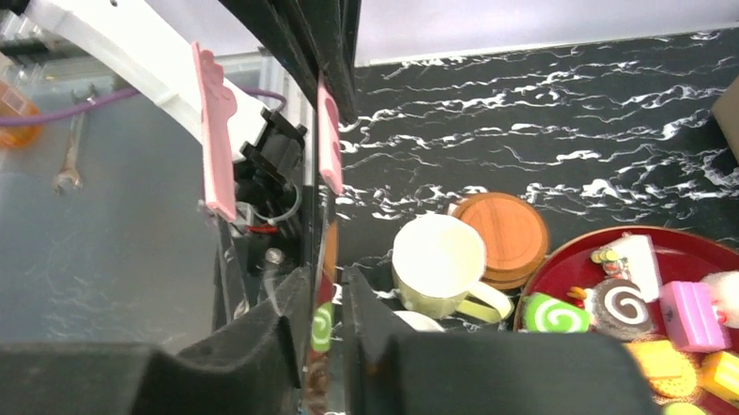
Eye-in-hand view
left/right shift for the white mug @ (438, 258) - right by 0.095 m
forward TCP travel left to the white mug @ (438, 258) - 0.134 m
